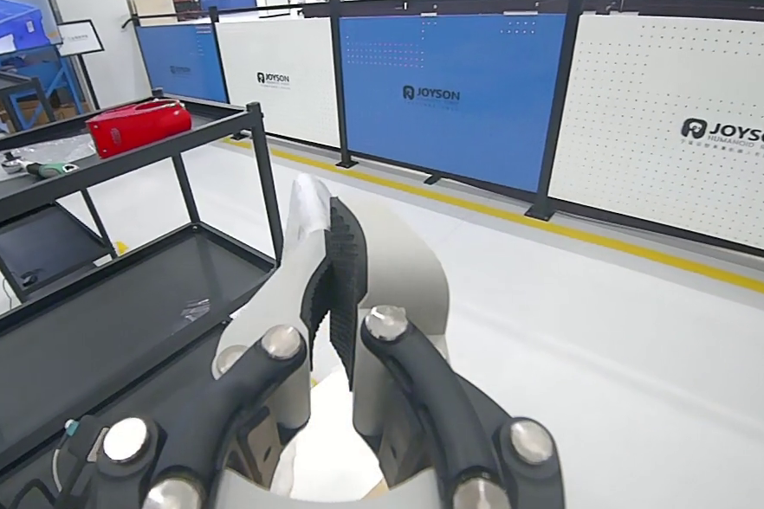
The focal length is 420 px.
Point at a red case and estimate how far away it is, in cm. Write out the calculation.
Pixel: (122, 129)
Endpoints: (93, 139), (185, 109)
Apparent size = sqrt((185 - 93)^2 + (139 - 109)^2) = 97 px
True size: about 13.8 cm
Depth = focal length * true size / apparent size = 420 * 13.8 / 97 = 59.8 cm
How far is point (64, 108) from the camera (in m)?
3.423
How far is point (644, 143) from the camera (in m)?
1.881
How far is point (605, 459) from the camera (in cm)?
118.0
